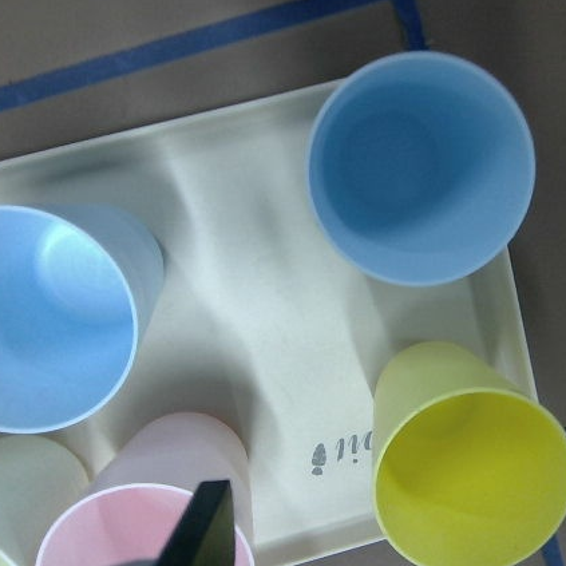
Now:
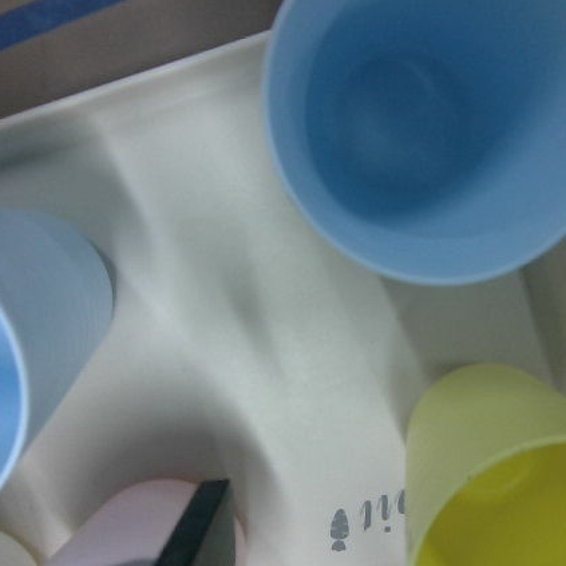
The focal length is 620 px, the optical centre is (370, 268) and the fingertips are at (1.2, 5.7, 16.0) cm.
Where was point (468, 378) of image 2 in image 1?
[423, 351]
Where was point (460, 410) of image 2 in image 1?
[417, 372]
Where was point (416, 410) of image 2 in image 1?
[383, 372]
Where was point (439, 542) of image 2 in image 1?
[393, 464]
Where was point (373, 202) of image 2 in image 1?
[365, 219]
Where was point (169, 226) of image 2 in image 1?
[210, 224]
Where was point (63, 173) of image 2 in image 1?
[133, 179]
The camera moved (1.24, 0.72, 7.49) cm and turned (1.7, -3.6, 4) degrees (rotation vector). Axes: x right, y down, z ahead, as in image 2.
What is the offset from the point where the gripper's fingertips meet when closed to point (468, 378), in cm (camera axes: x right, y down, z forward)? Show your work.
In image 1: (423, 351)
Lens distortion: small, but the point shifts too little to triangulate reliably
Depth ≈ 21.4 cm
Right of the camera = (x − centre x) × depth / focal length = (468 − 370) × 21.4 / 620 = 3.4 cm
Down from the camera = (y − centre y) × depth / focal length = (378 − 268) × 21.4 / 620 = 3.8 cm
Offset = (right, down, depth) − fingertips = (3.4, 3.8, 21.4) − (1.2, 5.7, 16.0) = (2.2, -1.9, 5.4) cm
If I closed now, would that point be between the fingertips? no
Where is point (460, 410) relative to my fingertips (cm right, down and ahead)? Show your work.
In image 1: (417, 372)
Lens distortion: small
Without the rotation = (417, 372) rotated by (-1.7, 3.6, -4) degrees = (465, 387)
Parallax in y = 387 − 410 = -23 px
Pixels from centre = 387 − 268 = 119 px
Depth = (focal length × move down − pixels from centre × move ahead) / parallax = (620 × 0.72 − 119 × 7.49) / (-23) = (446.4 − 891.31) / (-23) = -444.91 / (-23) = 19.3 cm
Right of the camera = (x − centre x) × depth / focal length = (460 − 370) × 19.3 / 620 = 2.8 cm
Down from the camera = (y − centre y) × depth / focal length = (410 − 268) × 19.3 / 620 = 4.4 cm
Offset = (right, down, depth) − fingertips = (2.8, 4.4, 19.3) − (1.2, 5.7, 16.0) = (1.6, -1.3, 3.3) cm
If I closed now, would that point be between the fingertips? no
